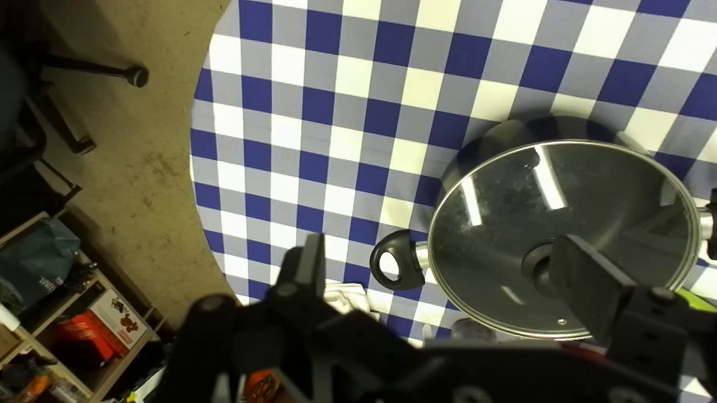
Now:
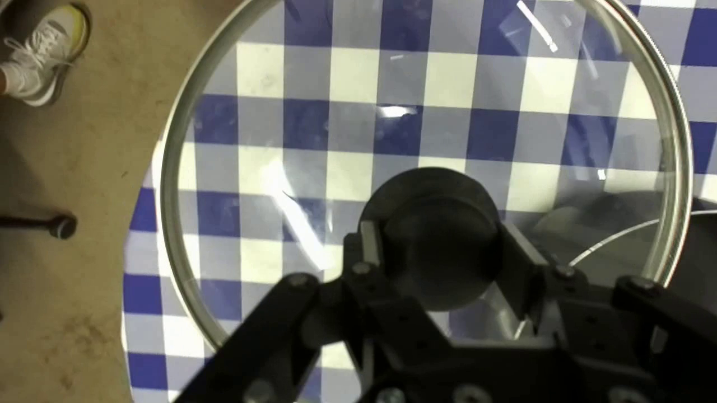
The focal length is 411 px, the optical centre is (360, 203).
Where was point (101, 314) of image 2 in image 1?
[170, 153]
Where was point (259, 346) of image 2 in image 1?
on the gripper
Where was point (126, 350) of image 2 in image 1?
[193, 181]
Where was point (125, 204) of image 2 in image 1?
[188, 60]
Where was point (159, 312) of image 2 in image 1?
[215, 158]
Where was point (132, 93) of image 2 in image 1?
out of view
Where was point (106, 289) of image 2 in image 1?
[174, 134]
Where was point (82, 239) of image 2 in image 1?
[153, 89]
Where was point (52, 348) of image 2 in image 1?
[135, 176]
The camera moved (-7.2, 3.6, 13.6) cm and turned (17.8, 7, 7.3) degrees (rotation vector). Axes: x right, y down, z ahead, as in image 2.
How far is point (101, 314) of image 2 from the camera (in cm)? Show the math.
Same point in image 1: (170, 153)
Lens distortion: small
Corrected for the turn = (170, 153) rotated by (-17.8, -7, -7.3) degrees = (103, 313)
Shift in x = 103 − 101 = 2 px, too small to triangulate
Depth ≈ 131.4 cm
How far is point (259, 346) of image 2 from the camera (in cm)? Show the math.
Same point in image 1: it moves with the camera, so can't triangulate
Depth ≈ 9.3 cm
